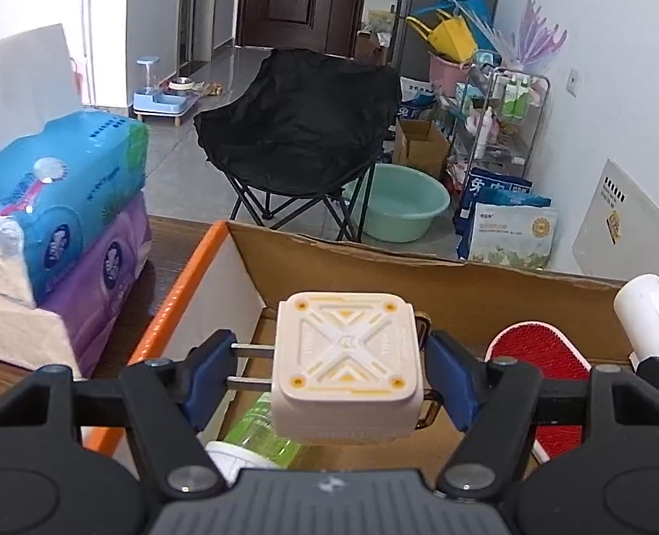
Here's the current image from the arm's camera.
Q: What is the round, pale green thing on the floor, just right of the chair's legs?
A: A plastic basin
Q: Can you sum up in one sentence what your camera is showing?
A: My gripper is holding a small pale, boxy object with yellow markings above an open cardboard box in a home with a tiled floor.
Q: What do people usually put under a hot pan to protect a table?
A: A trivet or heatproof mat
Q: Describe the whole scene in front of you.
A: My black gripper with blue pads is holding a pale, boxy object over an open cardboard box that has a green bottle and a red-faced item with a white edge inside. Packs in blue and purple wrapping sit to the left. Behind the box are a black folding chair, a pale green basin, a wire rack full of household items and a dark door.
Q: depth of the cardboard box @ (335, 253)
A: 0.9ft, roughly.
